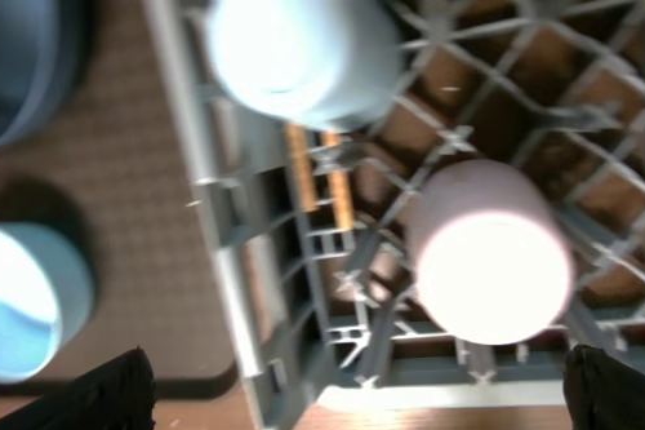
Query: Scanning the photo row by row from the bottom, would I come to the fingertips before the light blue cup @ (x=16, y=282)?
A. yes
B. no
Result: A. yes
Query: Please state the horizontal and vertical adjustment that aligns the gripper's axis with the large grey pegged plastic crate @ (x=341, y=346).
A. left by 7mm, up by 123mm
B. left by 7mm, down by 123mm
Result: B. left by 7mm, down by 123mm
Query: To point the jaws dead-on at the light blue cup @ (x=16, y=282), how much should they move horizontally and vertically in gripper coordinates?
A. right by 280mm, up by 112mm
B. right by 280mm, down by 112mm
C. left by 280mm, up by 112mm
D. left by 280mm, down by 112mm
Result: D. left by 280mm, down by 112mm
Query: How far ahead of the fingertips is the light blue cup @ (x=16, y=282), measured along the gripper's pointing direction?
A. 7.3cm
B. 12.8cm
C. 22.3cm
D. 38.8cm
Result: C. 22.3cm
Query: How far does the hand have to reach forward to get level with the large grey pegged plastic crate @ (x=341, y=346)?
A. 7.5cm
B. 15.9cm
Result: B. 15.9cm
